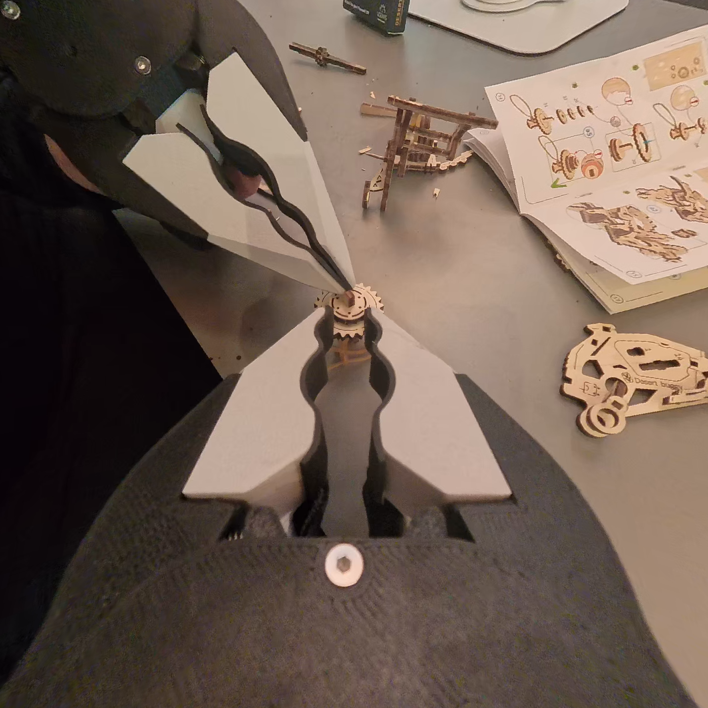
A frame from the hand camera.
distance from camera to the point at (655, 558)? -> ~13.2 cm.
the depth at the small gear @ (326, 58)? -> ~31.3 cm.
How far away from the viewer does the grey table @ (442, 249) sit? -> ~20.7 cm.
